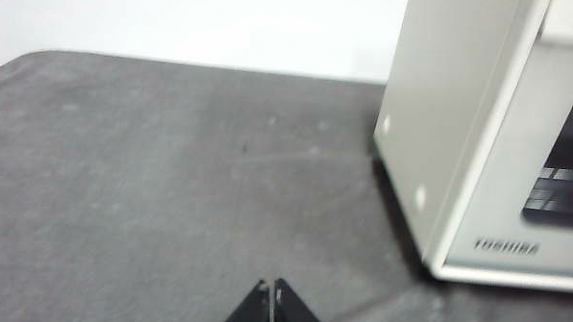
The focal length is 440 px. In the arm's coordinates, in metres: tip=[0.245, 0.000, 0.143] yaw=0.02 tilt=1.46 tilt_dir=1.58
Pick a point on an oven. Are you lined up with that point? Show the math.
Oven: at (481, 120)
Spot straight below the gripper: below the picture
Error right in the picture ≈ 0.108 m
Error up in the picture ≈ 0.127 m
Picture right, in the arm's axes = (cos(yaw), sin(yaw)) = (cos(0.02), sin(0.02)) = (1.000, 0.020)
Picture up, in the arm's axes = (-sin(yaw), cos(yaw)) = (-0.020, 1.000)
Move = error right * picture right + error up * picture up = 0.108 * (1.000, 0.020) + 0.127 * (-0.020, 1.000) = (0.105, 0.129) m
Target = tip + move = (0.245, 0.000) + (0.105, 0.129) = (0.350, 0.129) m
Distance to move = sqrt(0.105^2 + 0.129^2) = 0.166 m
Lined up (within 0.02 m)? 0.166 >= 0.02, so no
